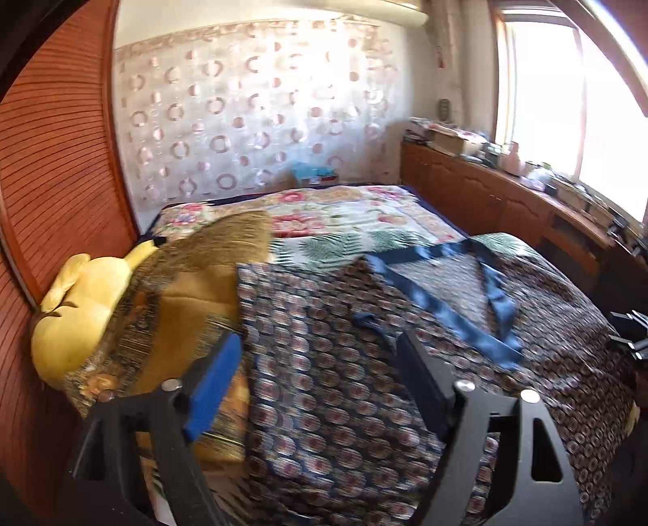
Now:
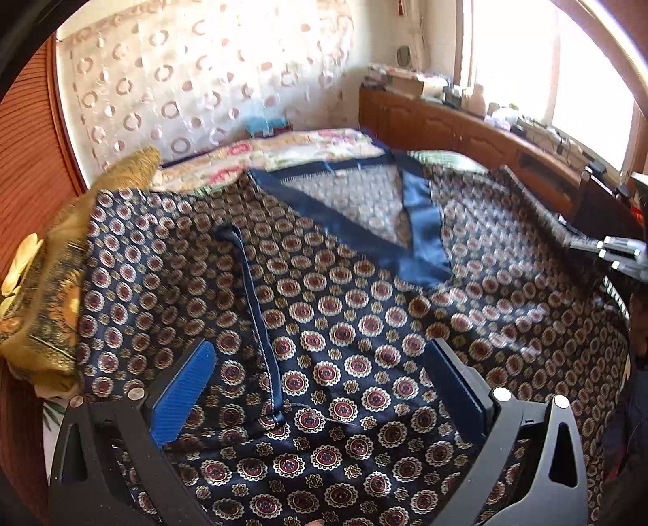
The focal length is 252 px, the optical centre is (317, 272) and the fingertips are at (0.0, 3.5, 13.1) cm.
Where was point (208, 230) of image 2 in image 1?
[345, 315]
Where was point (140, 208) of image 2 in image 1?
[274, 285]
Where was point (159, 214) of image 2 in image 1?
[290, 291]
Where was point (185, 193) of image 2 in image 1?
[309, 270]
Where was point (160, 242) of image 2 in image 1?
[299, 322]
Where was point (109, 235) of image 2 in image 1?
[261, 317]
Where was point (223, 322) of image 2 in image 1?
[388, 402]
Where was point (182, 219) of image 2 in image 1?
[311, 298]
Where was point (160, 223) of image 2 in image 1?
[294, 302]
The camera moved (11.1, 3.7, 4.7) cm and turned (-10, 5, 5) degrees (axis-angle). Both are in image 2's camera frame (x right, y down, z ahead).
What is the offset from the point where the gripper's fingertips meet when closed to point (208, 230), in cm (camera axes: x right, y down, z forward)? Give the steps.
Same point in image 1: (345, 315)
Lens distortion: too large to triangulate
Depth by eye ≈ 21.9 cm
Right of the camera ≈ -10.3 cm
Down from the camera ≈ -4.0 cm
From the fingertips = (right, down, depth) - fingertips = (-10.3, -4.0, 21.9) - (0.0, 3.5, 13.1) = (-10.3, -7.5, 8.8) cm
Between the fingers? no
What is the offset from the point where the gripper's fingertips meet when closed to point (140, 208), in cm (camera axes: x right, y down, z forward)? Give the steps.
Same point in image 1: (274, 285)
Lens distortion: too large to triangulate
Depth by eye ≈ 19.7 cm
Right of the camera ≈ -17.6 cm
Down from the camera ≈ -6.3 cm
From the fingertips = (right, down, depth) - fingertips = (-17.6, -6.3, 19.7) - (0.0, 3.5, 13.1) = (-17.6, -9.8, 6.6) cm
Between the fingers? no
